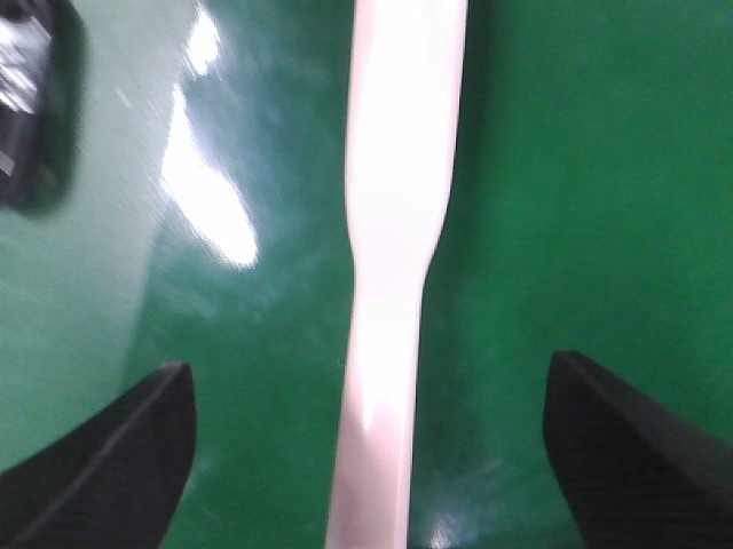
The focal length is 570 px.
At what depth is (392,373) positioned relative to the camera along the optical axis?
18.5 centimetres

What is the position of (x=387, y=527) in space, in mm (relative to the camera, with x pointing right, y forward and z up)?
(6, 173, -83)

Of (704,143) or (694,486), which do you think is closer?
(694,486)

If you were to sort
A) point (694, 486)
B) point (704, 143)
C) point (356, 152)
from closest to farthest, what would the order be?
1. point (694, 486)
2. point (356, 152)
3. point (704, 143)

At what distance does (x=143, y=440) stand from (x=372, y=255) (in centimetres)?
11.1

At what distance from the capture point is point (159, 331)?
0.256m

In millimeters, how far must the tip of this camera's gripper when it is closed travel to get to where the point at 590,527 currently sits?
48

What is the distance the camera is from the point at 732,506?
0.066 meters

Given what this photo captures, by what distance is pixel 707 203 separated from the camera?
0.828ft

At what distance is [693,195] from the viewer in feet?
0.828

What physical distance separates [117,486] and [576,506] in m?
0.079

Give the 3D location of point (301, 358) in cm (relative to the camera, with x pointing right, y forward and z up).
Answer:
(-3.0, 25.6, -4.7)

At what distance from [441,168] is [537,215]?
0.074m

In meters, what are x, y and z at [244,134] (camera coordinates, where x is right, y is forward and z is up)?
(-0.056, 0.254, 0.054)

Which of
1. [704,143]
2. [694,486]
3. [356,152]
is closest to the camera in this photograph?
[694,486]

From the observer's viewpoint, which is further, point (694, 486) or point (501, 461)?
point (501, 461)

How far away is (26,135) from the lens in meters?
0.242

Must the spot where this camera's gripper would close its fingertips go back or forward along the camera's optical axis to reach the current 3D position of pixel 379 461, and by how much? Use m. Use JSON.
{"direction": "forward", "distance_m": 0.057}

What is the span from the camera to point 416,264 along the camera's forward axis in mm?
196

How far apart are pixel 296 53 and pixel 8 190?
0.136 metres

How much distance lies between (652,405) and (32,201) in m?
0.261

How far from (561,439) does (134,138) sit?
221mm

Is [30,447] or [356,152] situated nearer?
[356,152]

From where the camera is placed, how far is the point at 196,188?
10.04 inches

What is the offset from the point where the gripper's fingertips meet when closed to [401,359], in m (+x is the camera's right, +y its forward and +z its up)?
(0.011, 0.066, -0.005)

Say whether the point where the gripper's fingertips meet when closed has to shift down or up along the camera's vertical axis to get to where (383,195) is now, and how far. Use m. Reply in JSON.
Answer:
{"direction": "up", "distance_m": 0.051}

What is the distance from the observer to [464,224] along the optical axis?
0.833 ft
